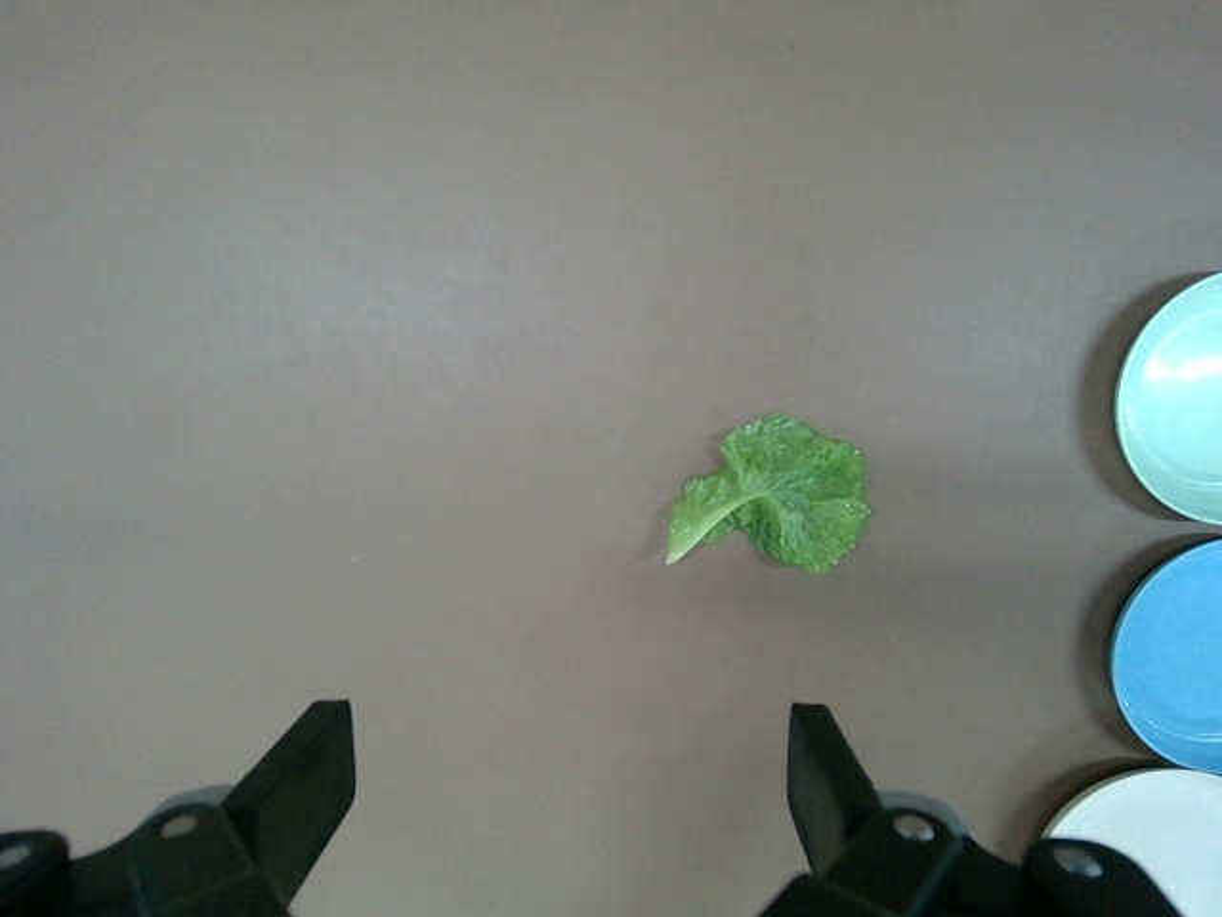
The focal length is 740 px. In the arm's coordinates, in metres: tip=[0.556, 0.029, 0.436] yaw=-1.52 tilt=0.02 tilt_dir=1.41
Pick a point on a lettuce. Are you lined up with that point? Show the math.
Lettuce: pixel (774, 497)
Spot straight below the gripper: (614, 496)
Offset right in the image ≈ 0.128 m
Offset up in the image ≈ -0.002 m
Image right, in the arm's axes = (cos(yaw), sin(yaw)) = (cos(-1.52), sin(-1.52)) = (0.051, -0.999)
Image up, in the arm's axes = (-sin(yaw), cos(yaw)) = (0.999, 0.051)
Move = offset right × image right + offset up × image up = 0.128 × (0.051, -0.999) + (-0.002) × (0.999, 0.051) = (0.005, -0.128) m
Target = tip + move = (0.556, 0.029) + (0.005, -0.128) = (0.561, -0.099) m
Distance to move = √(0.005² + (-0.128)²) = 0.128 m
Lined up (within 0.02 m)? 0.128 ≥ 0.02, so no
